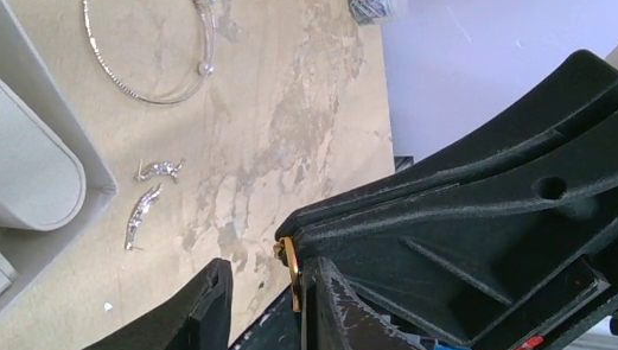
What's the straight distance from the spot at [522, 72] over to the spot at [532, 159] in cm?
approx 59.0 cm
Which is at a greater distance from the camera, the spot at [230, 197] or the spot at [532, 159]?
The spot at [230, 197] lies farther out.
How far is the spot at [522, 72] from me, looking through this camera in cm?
Estimated at 69.6 cm.
